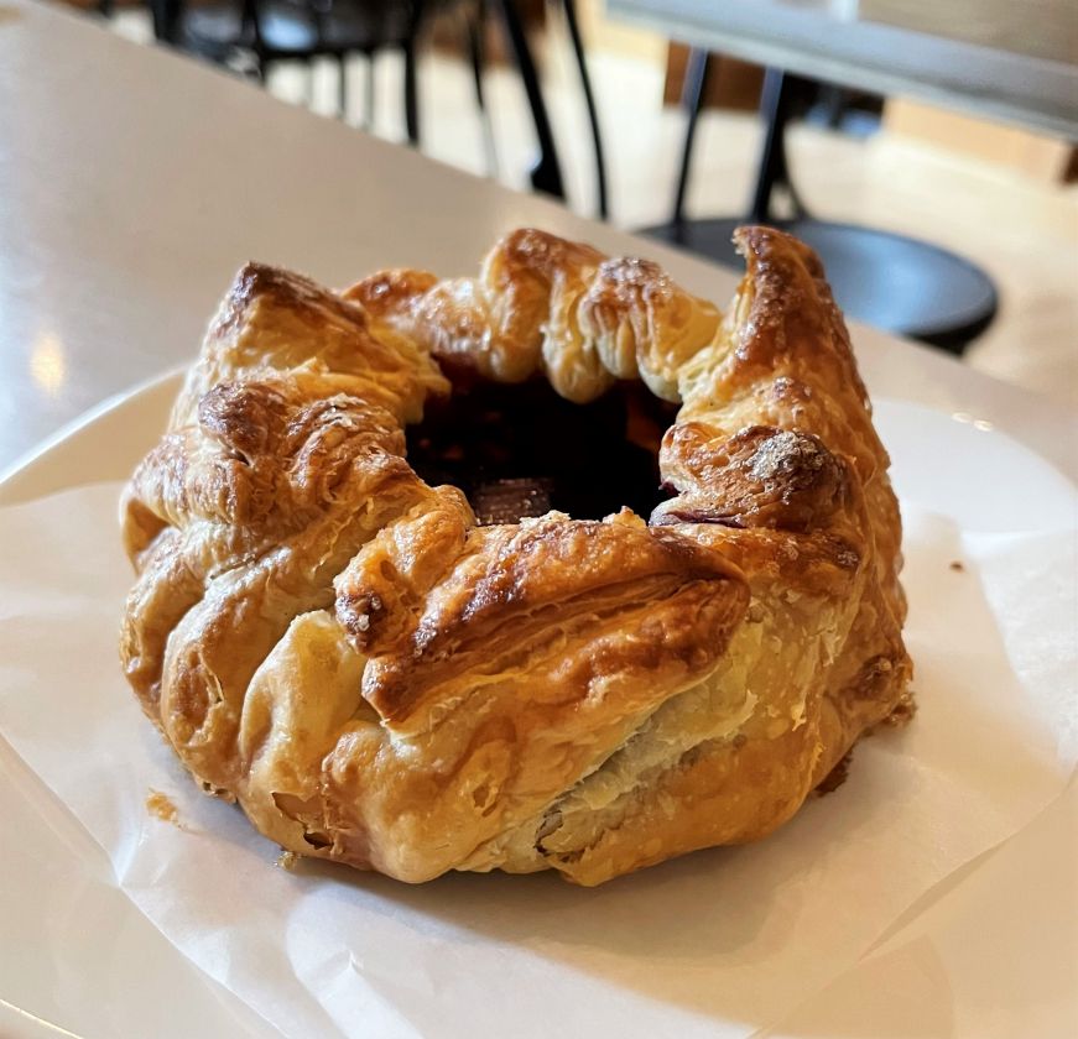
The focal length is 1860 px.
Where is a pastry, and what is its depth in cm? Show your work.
Location: (474, 574)
Opposite edges: (128, 599), (895, 531)
Size in the image = √((895 - 128)² + (599 - 531)²) = 770 px
Actual size ≈ 11.0 cm
Distance from the camera = focal length × actual size / size in the image = 1860 × 11.0 / 770 = 26.6 cm
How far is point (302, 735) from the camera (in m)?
0.261
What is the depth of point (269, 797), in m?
0.262
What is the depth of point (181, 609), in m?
0.272
